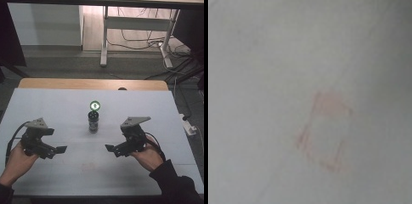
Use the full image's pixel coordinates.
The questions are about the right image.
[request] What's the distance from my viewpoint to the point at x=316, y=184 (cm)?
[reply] 22.3 centimeters, roughly.
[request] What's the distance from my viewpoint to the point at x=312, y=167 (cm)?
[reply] 22.6 centimeters, roughly.
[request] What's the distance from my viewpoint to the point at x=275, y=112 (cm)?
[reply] 23.2 centimeters, roughly.
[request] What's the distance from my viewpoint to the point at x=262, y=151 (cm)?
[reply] 21.6 centimeters, roughly.
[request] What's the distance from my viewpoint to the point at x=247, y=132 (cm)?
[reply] 21.8 centimeters, roughly.
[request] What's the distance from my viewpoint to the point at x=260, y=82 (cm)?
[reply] 23.7 centimeters, roughly.
